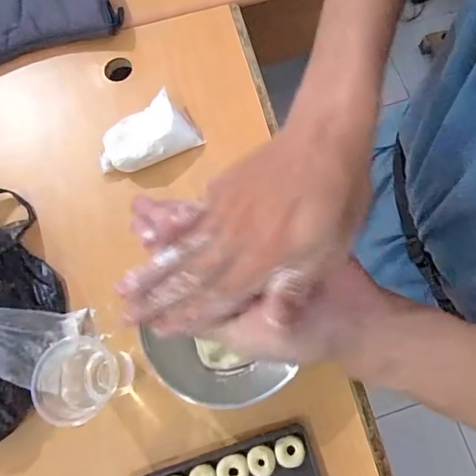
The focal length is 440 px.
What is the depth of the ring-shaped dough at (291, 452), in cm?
55.6
